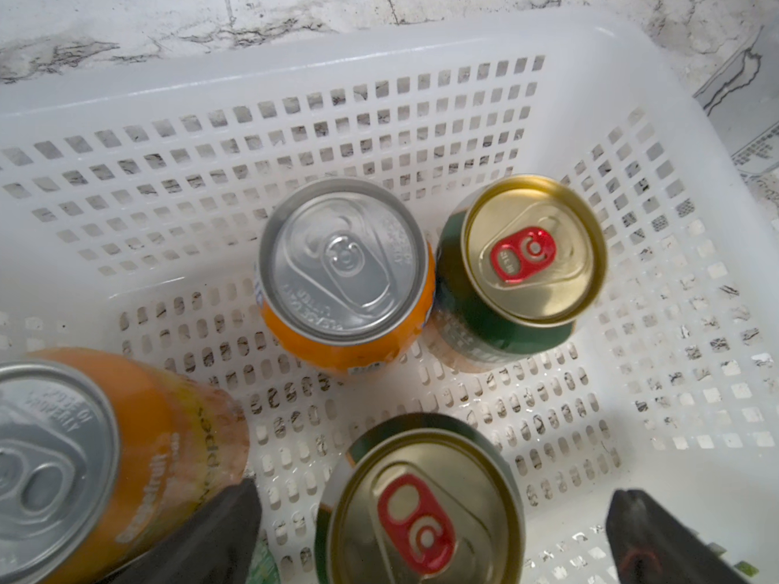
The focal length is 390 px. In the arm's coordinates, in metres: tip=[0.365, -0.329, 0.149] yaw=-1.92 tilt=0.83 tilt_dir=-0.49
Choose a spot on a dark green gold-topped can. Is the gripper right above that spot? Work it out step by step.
Dark green gold-topped can: pixel (422, 526)
Spot straight below the gripper: (423, 496)
Offset right in the picture ≈ 0.001 m
Offset up in the picture ≈ -0.007 m
Picture right, in the arm's axes = (cos(yaw), sin(yaw)) = (cos(-1.92), sin(-1.92)) = (-0.342, -0.940)
Picture up, in the arm's axes = (-sin(yaw), cos(yaw)) = (0.940, -0.342)
Move = offset right × picture right + offset up × picture up = 0.001 × (-0.342, -0.940) + (-0.007) × (0.940, -0.342) = (-0.007, 0.001) m
Target = tip + move = (0.365, -0.329) + (-0.007, 0.001) = (0.358, -0.328) m
Length of the move = √((-0.007)² + 0.001²) = 0.007 m
Lined up (within 0.02 m)? 0.007 < 0.02, so yes
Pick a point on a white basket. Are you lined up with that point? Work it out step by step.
White basket: pixel (52, 108)
Spot straight below the gripper: (423, 496)
Offset right in the picture ≈ -0.137 m
Offset up in the picture ≈ 0.122 m
Picture right, in the arm's axes = (cos(yaw), sin(yaw)) = (cos(-1.92), sin(-1.92)) = (-0.342, -0.940)
Picture up, in the arm's axes = (-sin(yaw), cos(yaw)) = (0.940, -0.342)
Move = offset right × picture right + offset up × picture up = -0.137 × (-0.342, -0.940) + 0.122 × (0.940, -0.342) = (0.162, 0.087) m
Target = tip + move = (0.365, -0.329) + (0.162, 0.087) = (0.527, -0.242) m
Length of the move = √(0.162² + 0.087²) = 0.184 m
Lined up (within 0.02 m)? 0.184 ≥ 0.02, so no
